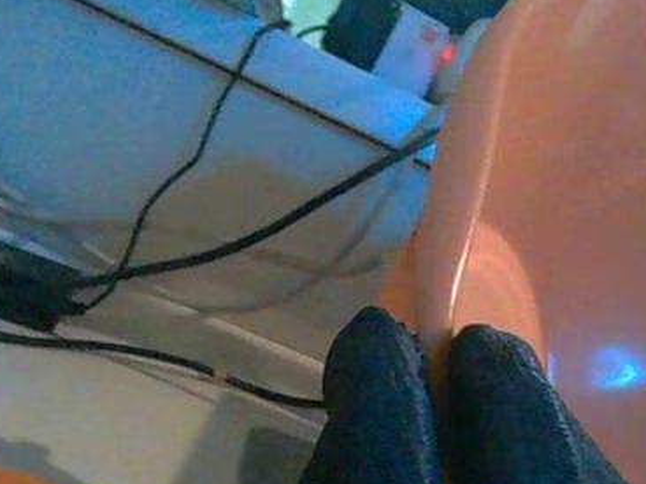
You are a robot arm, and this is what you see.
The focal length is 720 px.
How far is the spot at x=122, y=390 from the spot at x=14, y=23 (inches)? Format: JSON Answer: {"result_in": 9.8}
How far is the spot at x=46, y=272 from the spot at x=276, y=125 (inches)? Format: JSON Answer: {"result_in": 7.1}
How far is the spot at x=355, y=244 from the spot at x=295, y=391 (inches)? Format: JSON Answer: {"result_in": 4.6}
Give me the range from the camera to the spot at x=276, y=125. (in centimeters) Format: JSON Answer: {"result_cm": 48.7}
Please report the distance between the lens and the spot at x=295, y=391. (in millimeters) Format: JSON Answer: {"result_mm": 510}
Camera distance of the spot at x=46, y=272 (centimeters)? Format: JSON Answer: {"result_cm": 46.8}
